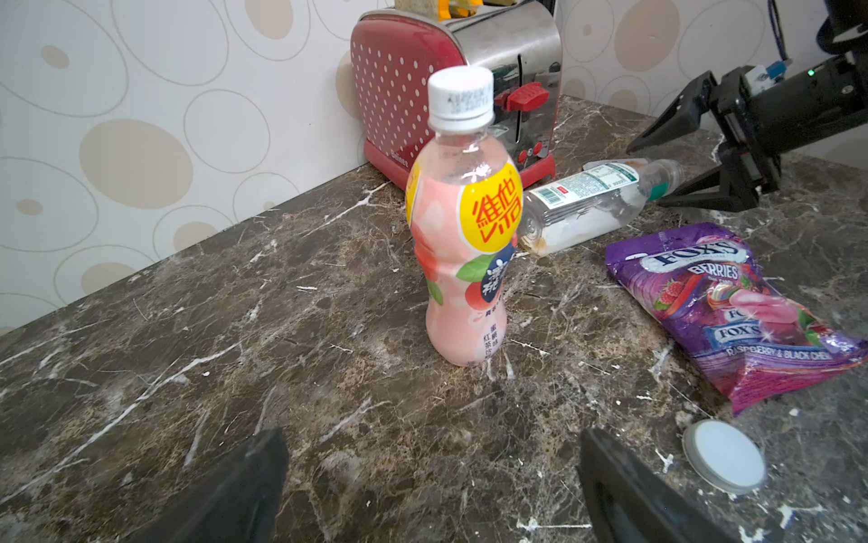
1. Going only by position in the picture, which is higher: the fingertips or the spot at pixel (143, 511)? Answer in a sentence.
In the picture, the fingertips appear higher than the spot at pixel (143, 511).
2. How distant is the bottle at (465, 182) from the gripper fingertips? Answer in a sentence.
The separation between the fingertips and the bottle at (465, 182) measures 106 millimeters.
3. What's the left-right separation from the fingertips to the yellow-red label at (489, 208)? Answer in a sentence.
The lateral offset of the yellow-red label at (489, 208) from the gripper fingertips is 29 millimeters right.
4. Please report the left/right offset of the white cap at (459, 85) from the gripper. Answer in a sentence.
The lateral move that lines the hand up with the white cap at (459, 85) is 12 millimeters right.
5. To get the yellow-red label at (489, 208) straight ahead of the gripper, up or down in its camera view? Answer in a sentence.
In the wrist camera image, pointing straight at the yellow-red label at (489, 208) requires the gripper to move up.
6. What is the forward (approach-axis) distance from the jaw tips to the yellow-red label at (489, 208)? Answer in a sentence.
The forward distance from the fingertips along the approach axis to the yellow-red label at (489, 208) is 86 millimeters.
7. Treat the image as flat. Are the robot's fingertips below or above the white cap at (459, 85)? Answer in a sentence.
In the image, the robot's fingertips are below the white cap at (459, 85).
